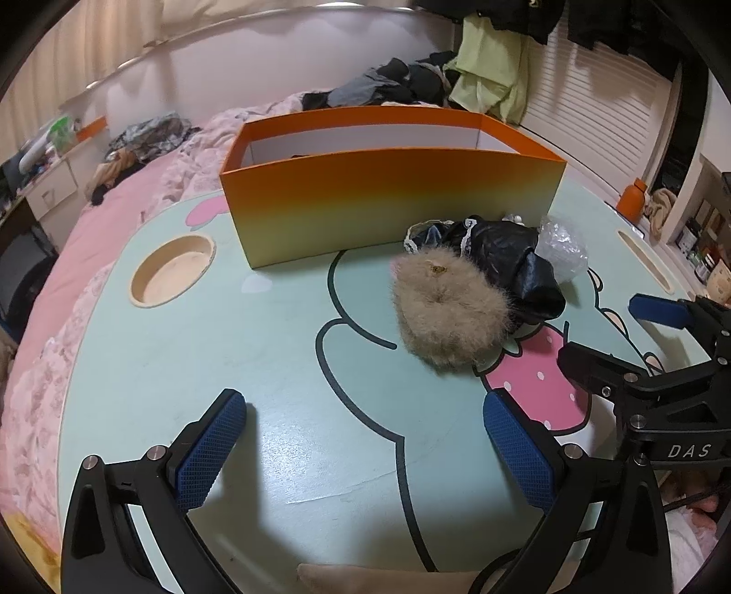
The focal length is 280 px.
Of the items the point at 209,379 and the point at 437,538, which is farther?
the point at 209,379

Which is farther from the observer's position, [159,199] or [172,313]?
[159,199]

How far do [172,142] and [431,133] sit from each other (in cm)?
130.5

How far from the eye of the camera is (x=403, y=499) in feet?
0.29

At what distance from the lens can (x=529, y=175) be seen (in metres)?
0.16

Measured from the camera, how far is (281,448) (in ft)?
0.33

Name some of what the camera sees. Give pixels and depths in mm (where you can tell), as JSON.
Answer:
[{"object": "pink bed", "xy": [92, 238]}, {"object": "black lace-trimmed cloth", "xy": [512, 251]}, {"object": "pale green cartoon table", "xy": [229, 357], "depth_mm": 127}, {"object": "orange box", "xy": [393, 206], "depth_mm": 156}, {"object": "tan furry pom", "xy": [450, 311], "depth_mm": 110}]

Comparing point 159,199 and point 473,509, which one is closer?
point 473,509

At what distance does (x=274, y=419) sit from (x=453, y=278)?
98mm

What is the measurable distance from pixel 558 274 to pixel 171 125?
147.2 cm

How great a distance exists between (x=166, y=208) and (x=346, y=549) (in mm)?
330

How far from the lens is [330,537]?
7.8 cm

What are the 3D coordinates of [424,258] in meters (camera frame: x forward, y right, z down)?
(0.127, 0.027, -0.024)

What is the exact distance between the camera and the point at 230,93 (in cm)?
91.2

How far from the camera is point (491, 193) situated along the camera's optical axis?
16.4cm

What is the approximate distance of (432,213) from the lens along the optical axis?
0.550ft

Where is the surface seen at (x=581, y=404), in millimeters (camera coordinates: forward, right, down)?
(106, 110, 47)

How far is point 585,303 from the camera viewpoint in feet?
0.49
